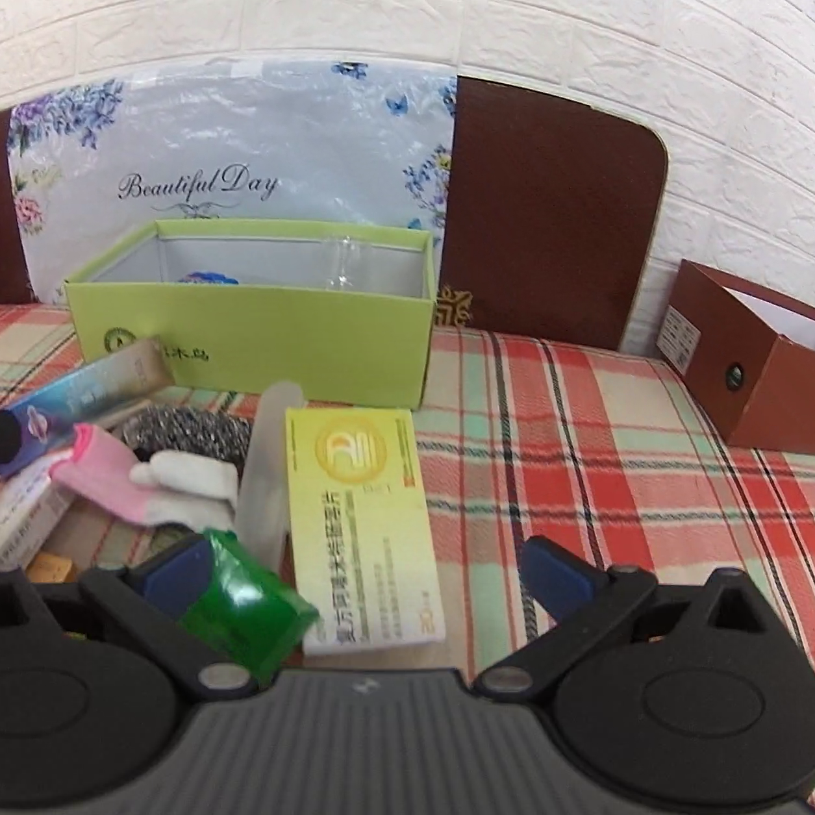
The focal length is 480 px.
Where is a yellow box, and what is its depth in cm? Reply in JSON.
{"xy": [363, 520], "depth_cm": 22.1}
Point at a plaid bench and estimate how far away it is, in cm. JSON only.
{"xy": [656, 467], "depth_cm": 31.7}
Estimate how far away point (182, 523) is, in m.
0.224
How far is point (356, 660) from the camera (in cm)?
20.6
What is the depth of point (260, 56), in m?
0.348
